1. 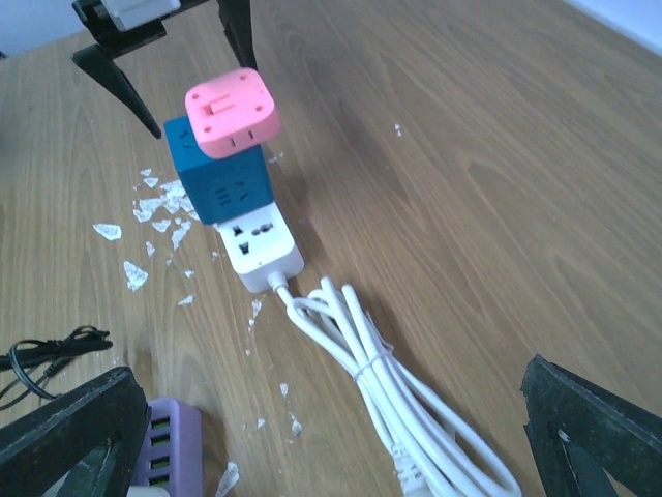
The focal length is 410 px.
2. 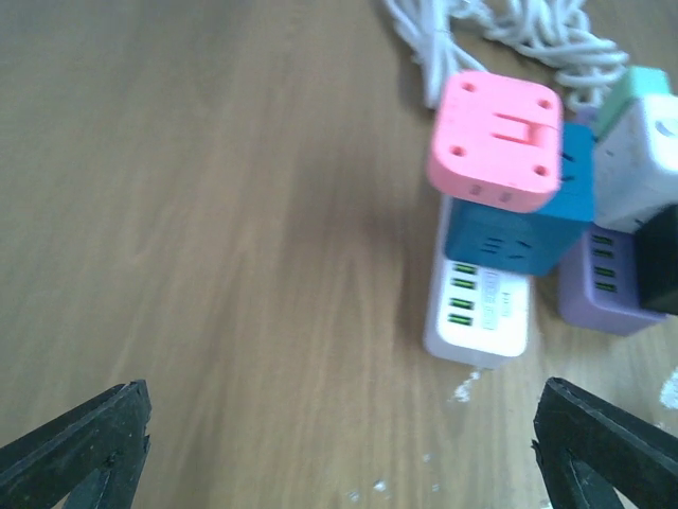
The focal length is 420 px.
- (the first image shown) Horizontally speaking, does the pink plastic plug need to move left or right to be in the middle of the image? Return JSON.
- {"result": "right"}
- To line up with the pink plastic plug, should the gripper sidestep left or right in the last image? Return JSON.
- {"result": "right"}
